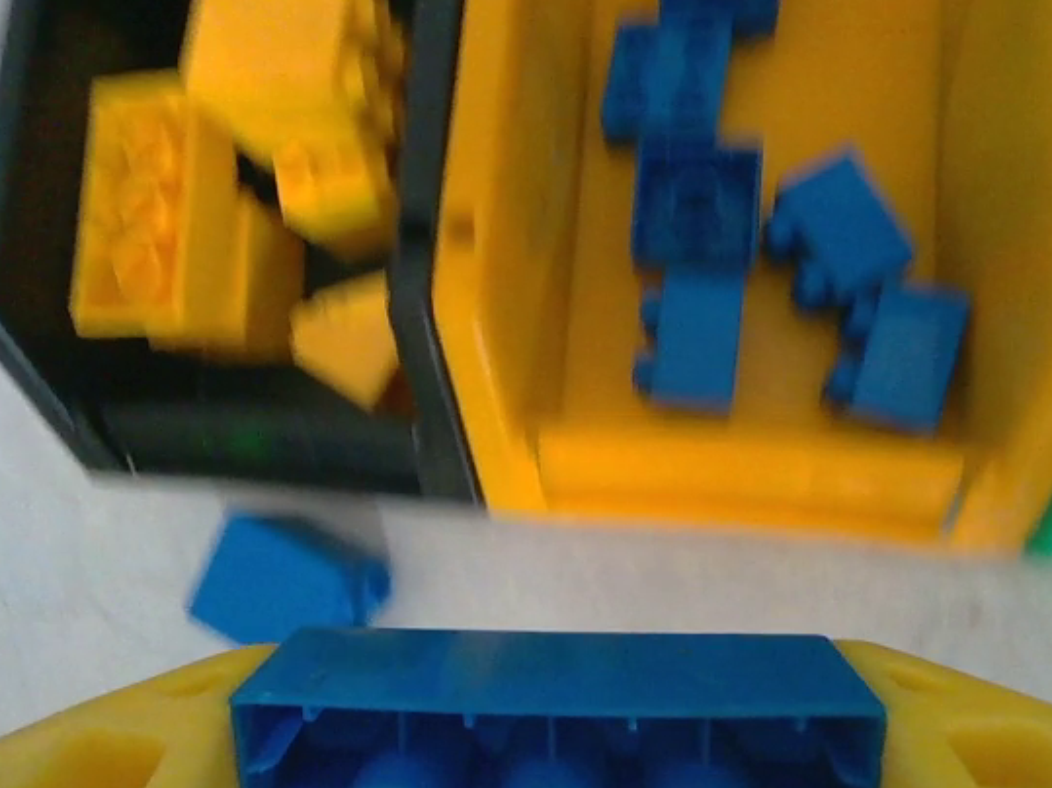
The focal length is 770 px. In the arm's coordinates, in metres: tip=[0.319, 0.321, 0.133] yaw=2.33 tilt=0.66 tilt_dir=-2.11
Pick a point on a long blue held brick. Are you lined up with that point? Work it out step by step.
Long blue held brick: at (555, 734)
Where the gripper would land if lowered straight down: (555, 691)
Error right in the picture ≈ 0.004 m
Error up in the picture ≈ 0.000 m
Picture right, in the arm's axes = (cos(yaw), sin(yaw)) = (cos(2.33), sin(2.33)) = (-0.688, 0.725)
Picture up, in the arm's axes = (-sin(yaw), cos(yaw)) = (-0.725, -0.688)
Move = error right * picture right + error up * picture up = 0.004 * (-0.688, 0.725) + 0.000 * (-0.725, -0.688) = (-0.003, 0.003) m
New position = tip + move = (0.319, 0.321) + (-0.003, 0.003) = (0.316, 0.324) m
Length of the move = sqrt((-0.003)^2 + 0.003^2) = 0.004 m
Lined up (within 0.02 m)? 0.004 < 0.02, so yes
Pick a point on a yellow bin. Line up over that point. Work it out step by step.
Yellow bin: at (748, 471)
Where the gripper would land if lowered straight down: (555, 691)
Error right in the picture ≈ 0.027 m
Error up in the picture ≈ 0.032 m
Picture right, in the arm's axes = (cos(yaw), sin(yaw)) = (cos(2.33), sin(2.33)) = (-0.688, 0.725)
Picture up, in the arm's axes = (-sin(yaw), cos(yaw)) = (-0.725, -0.688)
Move = error right * picture right + error up * picture up = 0.027 * (-0.688, 0.725) + 0.032 * (-0.725, -0.688) = (-0.042, -0.002) m
New position = tip + move = (0.319, 0.321) + (-0.042, -0.002) = (0.277, 0.319) m
Length of the move = sqrt((-0.042)^2 + (-0.002)^2) = 0.042 m
Lined up to begin with (within 0.02 m)? 0.042 >= 0.02, so no
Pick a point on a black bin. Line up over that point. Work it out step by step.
Black bin: at (26, 320)
Where the gripper would land if lowered straight down: (555, 691)
Error right in the picture ≈ -0.145 m
Error up in the picture ≈ 0.073 m
Picture right, in the arm's axes = (cos(yaw), sin(yaw)) = (cos(2.33), sin(2.33)) = (-0.688, 0.725)
Picture up, in the arm's axes = (-sin(yaw), cos(yaw)) = (-0.725, -0.688)
Move = error right * picture right + error up * picture up = -0.145 * (-0.688, 0.725) + 0.073 * (-0.725, -0.688) = (0.047, -0.155) m
New position = tip + move = (0.319, 0.321) + (0.047, -0.155) = (0.366, 0.166) m
Length of the move = sqrt(0.047^2 + (-0.155)^2) = 0.162 m
Lined up to begin with (within 0.02 m)? 0.162 >= 0.02, so no
